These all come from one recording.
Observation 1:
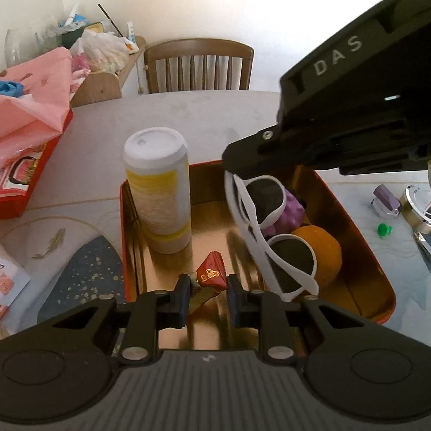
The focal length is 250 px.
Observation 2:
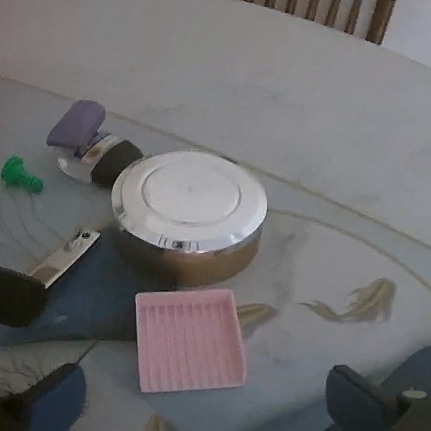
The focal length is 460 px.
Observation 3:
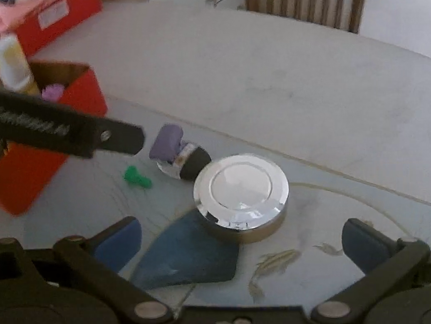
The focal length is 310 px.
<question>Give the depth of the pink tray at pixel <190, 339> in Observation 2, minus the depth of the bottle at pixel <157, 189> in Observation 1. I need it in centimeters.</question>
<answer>2.5 centimeters</answer>
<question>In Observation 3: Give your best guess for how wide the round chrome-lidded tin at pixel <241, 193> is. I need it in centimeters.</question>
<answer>7.6 centimeters</answer>
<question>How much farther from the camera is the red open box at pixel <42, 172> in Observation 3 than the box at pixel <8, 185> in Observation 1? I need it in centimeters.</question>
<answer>11.3 centimeters</answer>
